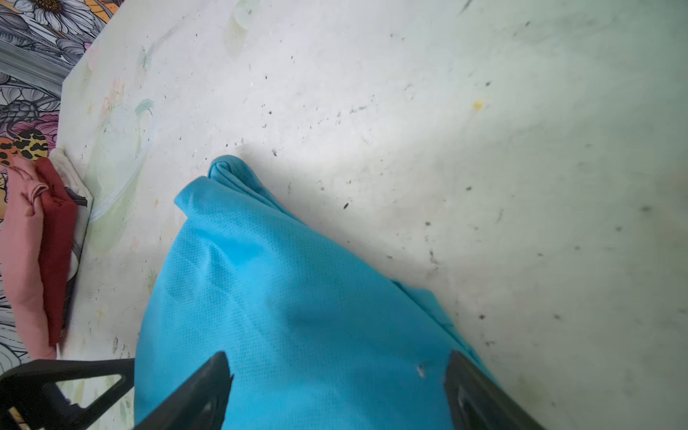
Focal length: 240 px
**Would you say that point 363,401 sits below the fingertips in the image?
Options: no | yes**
yes

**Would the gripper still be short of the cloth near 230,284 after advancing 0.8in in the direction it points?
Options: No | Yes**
Yes

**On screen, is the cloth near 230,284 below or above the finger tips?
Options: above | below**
above

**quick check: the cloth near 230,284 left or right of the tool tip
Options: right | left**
left

